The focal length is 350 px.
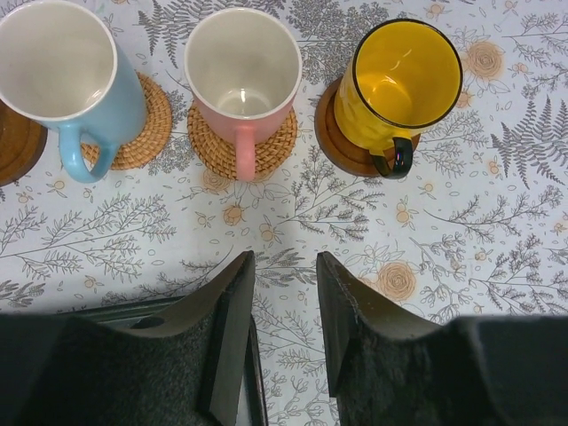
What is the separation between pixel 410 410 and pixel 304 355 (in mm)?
302

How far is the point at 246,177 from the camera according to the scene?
10.12 inches

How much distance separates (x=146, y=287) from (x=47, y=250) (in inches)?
3.79

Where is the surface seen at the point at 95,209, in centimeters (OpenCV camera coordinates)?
(-18.0, -0.8, 32.3)

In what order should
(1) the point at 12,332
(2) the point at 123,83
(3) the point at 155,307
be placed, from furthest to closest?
(3) the point at 155,307 > (2) the point at 123,83 > (1) the point at 12,332

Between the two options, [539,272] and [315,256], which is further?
[539,272]

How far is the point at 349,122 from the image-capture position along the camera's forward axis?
1.018 feet

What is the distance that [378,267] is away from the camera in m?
0.345

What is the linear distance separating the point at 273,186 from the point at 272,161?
0.080ft

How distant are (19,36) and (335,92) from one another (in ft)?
0.840

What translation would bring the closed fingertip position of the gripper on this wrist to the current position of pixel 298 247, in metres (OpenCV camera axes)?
(0.012, 0.011, 0.190)

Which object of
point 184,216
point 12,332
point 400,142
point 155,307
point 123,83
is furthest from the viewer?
point 184,216

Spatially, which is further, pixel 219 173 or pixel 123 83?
pixel 219 173

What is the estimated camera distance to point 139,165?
0.329 meters

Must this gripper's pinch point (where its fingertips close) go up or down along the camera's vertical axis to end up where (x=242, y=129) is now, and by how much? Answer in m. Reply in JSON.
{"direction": "up", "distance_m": 0.081}

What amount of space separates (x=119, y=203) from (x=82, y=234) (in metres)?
0.043

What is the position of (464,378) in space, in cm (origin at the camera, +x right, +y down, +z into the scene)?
(1.7, 1.5, 3.3)

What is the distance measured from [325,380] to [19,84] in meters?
0.345

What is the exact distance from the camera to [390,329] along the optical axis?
0.225 feet

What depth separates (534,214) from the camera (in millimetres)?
368

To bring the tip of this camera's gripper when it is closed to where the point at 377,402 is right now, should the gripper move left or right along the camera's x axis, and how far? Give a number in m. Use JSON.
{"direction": "right", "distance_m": 0.017}

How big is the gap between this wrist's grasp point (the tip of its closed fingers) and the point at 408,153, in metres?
0.167

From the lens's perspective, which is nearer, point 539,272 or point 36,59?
point 36,59

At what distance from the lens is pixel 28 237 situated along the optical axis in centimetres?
31.5

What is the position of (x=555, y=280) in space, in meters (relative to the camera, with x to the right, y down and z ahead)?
(0.283, 0.067, 0.363)

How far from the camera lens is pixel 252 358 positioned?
11.87 inches

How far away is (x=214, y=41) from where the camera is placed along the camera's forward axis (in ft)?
0.843
